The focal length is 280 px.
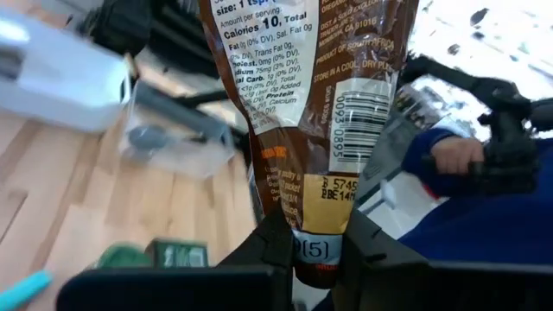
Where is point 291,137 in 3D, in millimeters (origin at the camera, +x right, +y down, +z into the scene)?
(4, -6, 79)

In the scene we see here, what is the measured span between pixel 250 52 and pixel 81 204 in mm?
393

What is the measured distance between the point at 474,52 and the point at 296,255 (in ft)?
14.67

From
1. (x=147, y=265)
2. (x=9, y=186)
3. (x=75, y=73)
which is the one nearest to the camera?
(x=147, y=265)

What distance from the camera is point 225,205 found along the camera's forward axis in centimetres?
55.9

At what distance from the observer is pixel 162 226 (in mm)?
430

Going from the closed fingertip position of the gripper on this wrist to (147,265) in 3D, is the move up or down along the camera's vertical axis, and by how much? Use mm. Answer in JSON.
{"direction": "down", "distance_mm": 83}

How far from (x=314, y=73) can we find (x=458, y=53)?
451.5 centimetres

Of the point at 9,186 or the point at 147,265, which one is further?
the point at 9,186

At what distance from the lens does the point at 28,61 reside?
460mm

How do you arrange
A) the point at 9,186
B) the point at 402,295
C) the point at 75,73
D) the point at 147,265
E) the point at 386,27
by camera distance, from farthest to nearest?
the point at 75,73, the point at 9,186, the point at 147,265, the point at 386,27, the point at 402,295

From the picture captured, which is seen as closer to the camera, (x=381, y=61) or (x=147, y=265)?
(x=381, y=61)

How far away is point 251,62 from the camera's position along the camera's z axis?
0.09m

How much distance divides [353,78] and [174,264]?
37.5 cm

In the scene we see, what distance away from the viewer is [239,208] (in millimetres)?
581

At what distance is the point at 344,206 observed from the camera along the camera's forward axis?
0.239ft

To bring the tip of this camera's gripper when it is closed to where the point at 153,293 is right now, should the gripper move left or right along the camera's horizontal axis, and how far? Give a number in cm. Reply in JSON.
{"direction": "left", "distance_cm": 2.6}

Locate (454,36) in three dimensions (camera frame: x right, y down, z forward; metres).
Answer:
(2.348, -1.630, 3.716)

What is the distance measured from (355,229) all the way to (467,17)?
4660 mm

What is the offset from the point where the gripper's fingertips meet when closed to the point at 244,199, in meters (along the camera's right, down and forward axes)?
(-0.086, 0.072, 0.501)

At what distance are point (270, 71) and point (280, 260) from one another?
5.4 centimetres

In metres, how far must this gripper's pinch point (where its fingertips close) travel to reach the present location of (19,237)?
0.36

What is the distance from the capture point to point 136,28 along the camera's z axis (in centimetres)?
49.6

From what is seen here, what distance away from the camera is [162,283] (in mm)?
35

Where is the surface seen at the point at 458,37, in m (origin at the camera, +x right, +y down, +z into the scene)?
(2.382, -1.602, 3.678)

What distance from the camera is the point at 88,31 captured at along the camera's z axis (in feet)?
1.63

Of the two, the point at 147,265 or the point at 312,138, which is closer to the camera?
the point at 312,138
